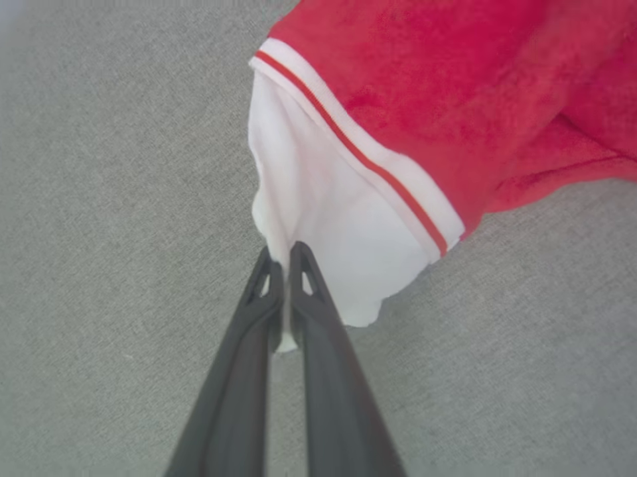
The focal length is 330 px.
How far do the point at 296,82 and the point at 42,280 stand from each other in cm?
19.9

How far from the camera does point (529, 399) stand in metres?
0.160

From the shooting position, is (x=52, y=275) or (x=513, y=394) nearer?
(x=513, y=394)

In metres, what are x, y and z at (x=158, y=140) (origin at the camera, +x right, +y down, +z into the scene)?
(-0.093, -0.057, 0.179)

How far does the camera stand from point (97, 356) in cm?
18.6

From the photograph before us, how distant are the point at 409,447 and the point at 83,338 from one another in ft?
0.643

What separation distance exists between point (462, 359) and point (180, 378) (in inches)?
5.89

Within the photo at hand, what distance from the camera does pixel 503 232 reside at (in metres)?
0.157

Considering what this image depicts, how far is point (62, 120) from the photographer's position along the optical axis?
0.192 meters

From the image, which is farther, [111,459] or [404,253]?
[111,459]

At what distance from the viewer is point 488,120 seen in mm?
155

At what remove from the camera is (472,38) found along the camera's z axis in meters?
0.153

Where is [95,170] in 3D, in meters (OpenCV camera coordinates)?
(-0.136, -0.041, 0.186)

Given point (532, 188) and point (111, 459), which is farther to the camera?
point (111, 459)

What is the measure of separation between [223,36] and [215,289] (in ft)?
0.467

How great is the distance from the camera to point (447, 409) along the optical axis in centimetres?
16.3

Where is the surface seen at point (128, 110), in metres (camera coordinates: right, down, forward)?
(-0.114, -0.077, 0.183)

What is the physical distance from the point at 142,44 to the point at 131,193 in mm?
92

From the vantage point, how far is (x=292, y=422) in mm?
170

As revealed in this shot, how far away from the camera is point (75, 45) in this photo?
0.637 feet

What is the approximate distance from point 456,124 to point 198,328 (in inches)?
6.70
